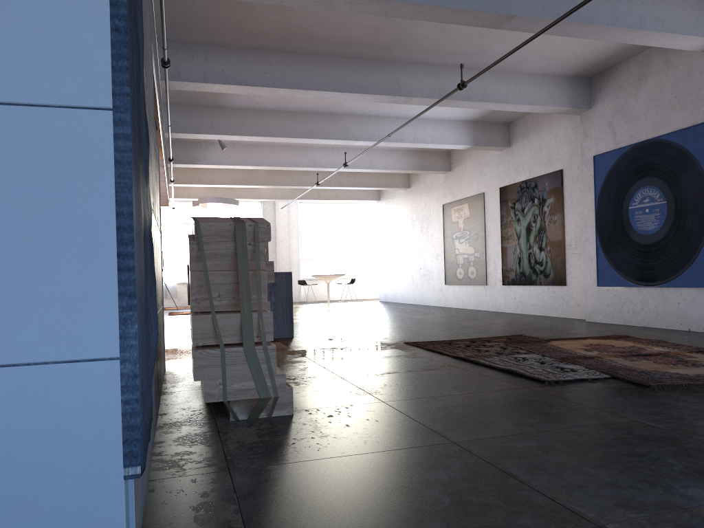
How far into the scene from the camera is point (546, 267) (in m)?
11.6

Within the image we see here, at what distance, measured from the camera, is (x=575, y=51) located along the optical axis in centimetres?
865

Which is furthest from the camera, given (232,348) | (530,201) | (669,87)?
(530,201)

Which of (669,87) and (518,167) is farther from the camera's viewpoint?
(518,167)

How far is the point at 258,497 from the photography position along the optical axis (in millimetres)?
2375

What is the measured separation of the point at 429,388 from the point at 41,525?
317cm

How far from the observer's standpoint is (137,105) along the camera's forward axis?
180 centimetres

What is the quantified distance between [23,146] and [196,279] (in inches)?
81.9

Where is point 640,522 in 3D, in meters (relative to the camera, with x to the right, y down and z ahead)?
(0.87, 0.82, 2.03)

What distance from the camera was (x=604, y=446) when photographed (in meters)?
2.92

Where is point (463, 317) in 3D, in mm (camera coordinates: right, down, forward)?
(1651, 788, 11804)

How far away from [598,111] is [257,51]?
5.38 meters

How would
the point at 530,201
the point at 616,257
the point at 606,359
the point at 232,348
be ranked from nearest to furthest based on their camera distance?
the point at 232,348
the point at 606,359
the point at 616,257
the point at 530,201

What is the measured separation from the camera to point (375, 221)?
79.0 feet

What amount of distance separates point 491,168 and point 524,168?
1.36m

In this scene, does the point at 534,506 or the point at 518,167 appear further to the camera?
the point at 518,167

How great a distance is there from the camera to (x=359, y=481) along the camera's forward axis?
2.52 metres

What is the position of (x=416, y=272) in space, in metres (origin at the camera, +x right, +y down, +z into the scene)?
(1.13, -0.14, 17.93)

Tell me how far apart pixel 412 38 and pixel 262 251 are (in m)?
5.24

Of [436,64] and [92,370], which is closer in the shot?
[92,370]

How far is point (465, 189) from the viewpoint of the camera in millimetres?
14760

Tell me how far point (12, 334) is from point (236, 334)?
1948 millimetres

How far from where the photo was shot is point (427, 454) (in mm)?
2871
